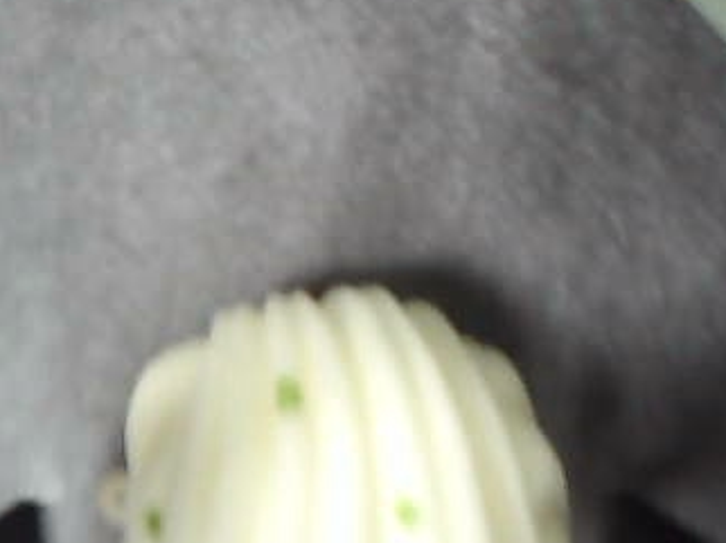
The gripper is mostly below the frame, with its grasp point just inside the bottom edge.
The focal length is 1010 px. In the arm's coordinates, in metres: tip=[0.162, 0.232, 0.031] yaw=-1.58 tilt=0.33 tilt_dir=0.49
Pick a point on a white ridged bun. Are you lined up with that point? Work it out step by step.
White ridged bun: at (339, 539)
Spot straight below the gripper: (330, 531)
Gap right in the image ≈ 0.004 m
Gap up in the image ≈ 0.005 m
Image right, in the arm's axes = (cos(yaw), sin(yaw)) = (cos(-1.58), sin(-1.58)) = (-0.009, -1.000)
Image up, in the arm's axes = (-sin(yaw), cos(yaw)) = (1.000, -0.009)
Move = gap right × image right + gap up × image up = 0.004 × (-0.009, -1.000) + 0.005 × (1.000, -0.009) = (0.005, -0.004) m
New position = tip + move = (0.162, 0.232) + (0.005, -0.004) = (0.167, 0.228) m
Distance to move = √(0.005² + (-0.004)²) = 0.006 m
Lined up (within 0.02 m)? 0.006 < 0.02, so yes
